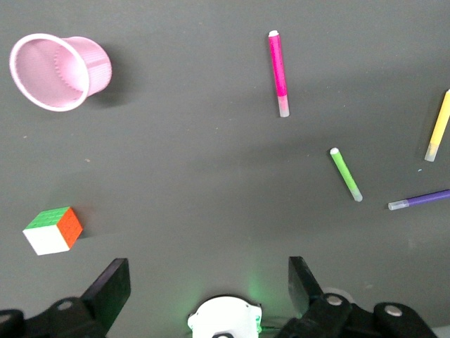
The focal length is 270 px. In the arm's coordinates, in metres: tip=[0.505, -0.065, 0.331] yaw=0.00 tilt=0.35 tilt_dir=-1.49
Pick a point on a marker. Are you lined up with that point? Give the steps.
Marker: at (274, 36)
Going straight down, the gripper lands at: (214, 126)
Offset right in the image ~ 0.092 m
Offset up in the image ~ 0.136 m
Image right, in the arm's axes = (cos(yaw), sin(yaw)) = (cos(0.00), sin(0.00)) = (1.000, 0.000)
Image up, in the arm's axes = (-sin(yaw), cos(yaw)) = (0.000, 1.000)
Move = offset right * image right + offset up * image up = 0.092 * (1.000, 0.000) + 0.136 * (0.000, 1.000) = (0.092, 0.136) m
Goal = tip + move = (0.505, -0.065) + (0.092, 0.136) = (0.597, 0.071) m
Length of the move = sqrt(0.092**2 + 0.136**2) = 0.164 m
Lined up (within 0.02 m)? 0.164 >= 0.02, so no
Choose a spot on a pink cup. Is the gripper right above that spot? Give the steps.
Pink cup: at (57, 72)
Going straight down, the gripper lands at: (214, 126)
Offset right in the image ~ -0.220 m
Offset up in the image ~ 0.096 m
Image right, in the arm's axes = (cos(yaw), sin(yaw)) = (cos(0.00), sin(0.00)) = (1.000, 0.000)
Image up, in the arm's axes = (-sin(yaw), cos(yaw)) = (0.000, 1.000)
Move = offset right * image right + offset up * image up = -0.220 * (1.000, 0.000) + 0.096 * (0.000, 1.000) = (-0.220, 0.096) m
Goal = tip + move = (0.505, -0.065) + (-0.220, 0.096) = (0.285, 0.031) m
Length of the move = sqrt((-0.220)**2 + 0.096**2) = 0.240 m
Lined up (within 0.02 m)? 0.240 >= 0.02, so no
